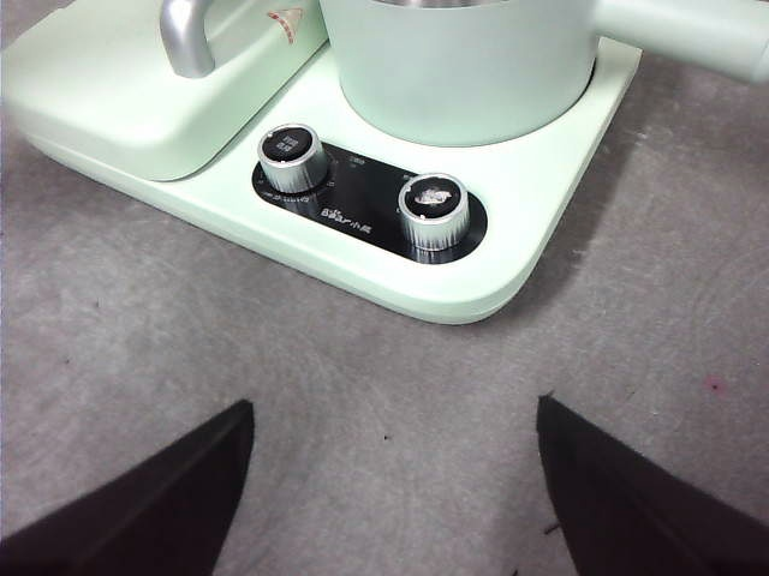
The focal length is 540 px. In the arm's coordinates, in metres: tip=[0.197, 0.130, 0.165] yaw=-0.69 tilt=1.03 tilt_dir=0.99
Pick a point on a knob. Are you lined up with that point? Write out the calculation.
Knob: at (292, 156)
Spot straight below the gripper: (451, 552)
Error right in the image ≈ -0.065 m
Error up in the image ≈ 0.172 m
Image right, in the arm's axes = (cos(yaw), sin(yaw)) = (cos(-0.69), sin(-0.69)) = (0.771, -0.637)
Image up, in the arm's axes = (-sin(yaw), cos(yaw)) = (0.637, 0.771)
Move = error right × image right + error up × image up = -0.065 × (0.771, -0.637) + 0.172 × (0.637, 0.771) = (0.059, 0.174) m
Goal = tip + move = (0.197, 0.130) + (0.059, 0.174) = (0.256, 0.304) m
Distance to move = √(0.059² + 0.174²) = 0.184 m
Lined up (within 0.02 m)? 0.184 ≥ 0.02, so no
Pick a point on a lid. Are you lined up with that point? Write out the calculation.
Lid: at (91, 84)
Spot straight below the gripper: (451, 552)
Error right in the image ≈ -0.183 m
Error up in the image ≈ 0.226 m
Image right, in the arm's axes = (cos(yaw), sin(yaw)) = (cos(-0.69), sin(-0.69)) = (0.771, -0.637)
Image up, in the arm's axes = (-sin(yaw), cos(yaw)) = (0.637, 0.771)
Move = error right × image right + error up × image up = -0.183 × (0.771, -0.637) + 0.226 × (0.637, 0.771) = (0.003, 0.291) m
Goal = tip + move = (0.197, 0.130) + (0.003, 0.291) = (0.200, 0.421) m
Distance to move = √(0.003² + 0.291²) = 0.291 m
Lined up (within 0.02 m)? 0.291 ≥ 0.02, so no
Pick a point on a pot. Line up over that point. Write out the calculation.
Pot: at (441, 72)
Spot straight below the gripper: (451, 552)
Error right in the image ≈ 0.015 m
Error up in the image ≈ 0.186 m
Image right, in the arm's axes = (cos(yaw), sin(yaw)) = (cos(-0.69), sin(-0.69)) = (0.771, -0.637)
Image up, in the arm's axes = (-sin(yaw), cos(yaw)) = (0.637, 0.771)
Move = error right × image right + error up × image up = 0.015 × (0.771, -0.637) + 0.186 × (0.637, 0.771) = (0.130, 0.134) m
Goal = tip + move = (0.197, 0.130) + (0.130, 0.134) = (0.327, 0.264) m
Distance to move = √(0.130² + 0.134²) = 0.187 m
Lined up before moving (within 0.02 m)? 0.187 ≥ 0.02, so no
